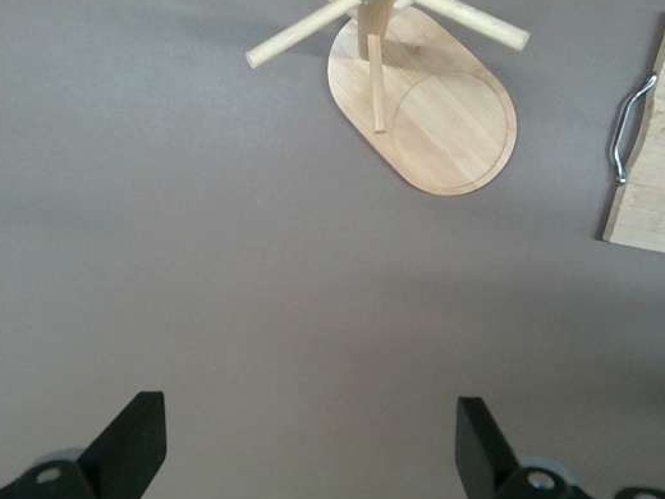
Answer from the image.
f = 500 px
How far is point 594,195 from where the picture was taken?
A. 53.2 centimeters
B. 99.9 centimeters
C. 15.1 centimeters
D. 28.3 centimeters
A
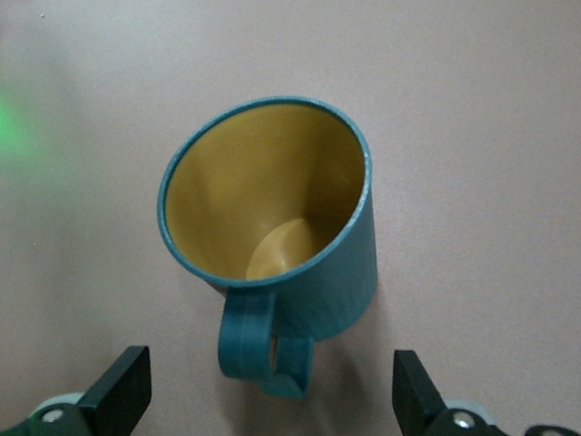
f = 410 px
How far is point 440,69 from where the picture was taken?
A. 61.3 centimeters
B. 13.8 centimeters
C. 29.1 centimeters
C
